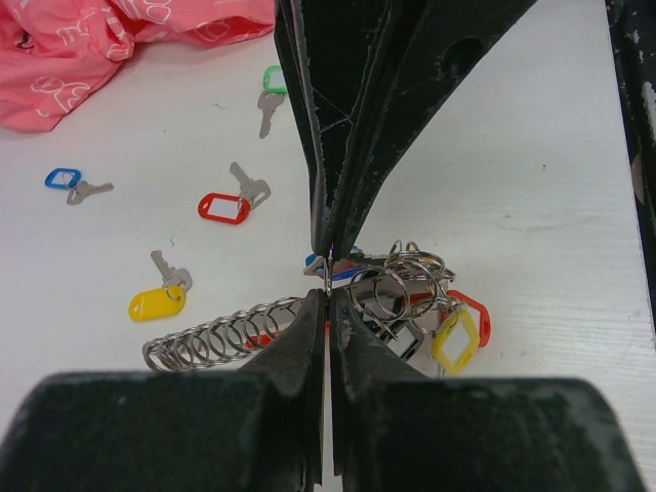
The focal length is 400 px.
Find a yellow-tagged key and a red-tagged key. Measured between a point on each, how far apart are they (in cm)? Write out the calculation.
Yellow-tagged key: at (160, 302), depth ≈ 28.3 cm
Red-tagged key: at (229, 209), depth ≈ 30.3 cm
Offset in the image plane ≈ 8.1 cm
Depth offset = 30.3 - 28.3 = 2.0 cm
Straight-line distance = √(offset in the image plane² + depth offset²) = √(8.1² + 2.0²) = 8.3 cm
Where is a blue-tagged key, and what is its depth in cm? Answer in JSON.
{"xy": [63, 178], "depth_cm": 38.7}
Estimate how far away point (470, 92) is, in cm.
28.4
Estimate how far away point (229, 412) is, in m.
0.032
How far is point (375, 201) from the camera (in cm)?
27.0
